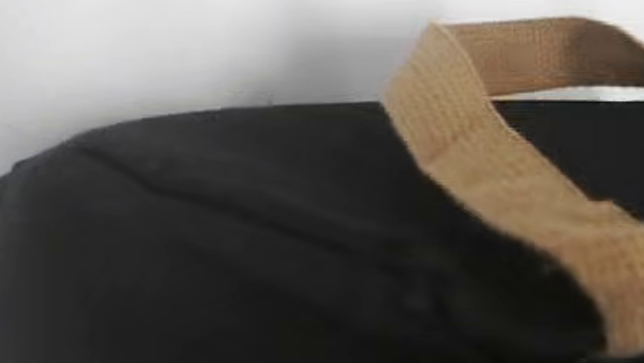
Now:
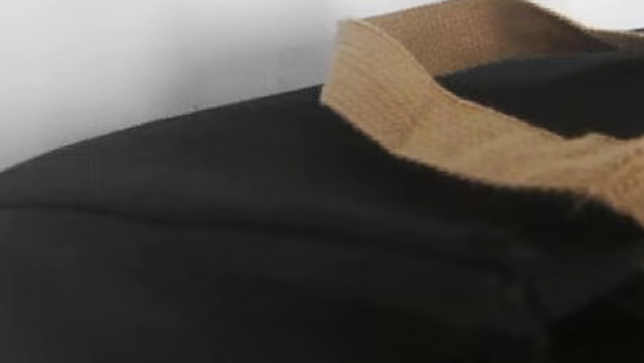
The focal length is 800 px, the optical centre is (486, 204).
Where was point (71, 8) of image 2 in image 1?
[219, 33]
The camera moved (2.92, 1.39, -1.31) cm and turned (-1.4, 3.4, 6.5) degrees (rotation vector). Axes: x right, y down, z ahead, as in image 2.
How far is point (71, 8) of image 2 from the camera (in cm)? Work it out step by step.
In image 1: (219, 33)
Lens distortion: small
With the camera's turn undone = (219, 33) rotated by (1.4, -3.4, -6.5) degrees = (144, 43)
Shift in x = 144 - 71 = 73 px
Pixels from centre = 144 - 486 = -342 px
Depth = (focal length · move right - pixels from centre · move ahead) / shift = (800 · 2.92 - (-342) · (-1.31)) / 73 = (2336 - 448.02) / 73 = 1887.98 / 73 = 25.9 cm
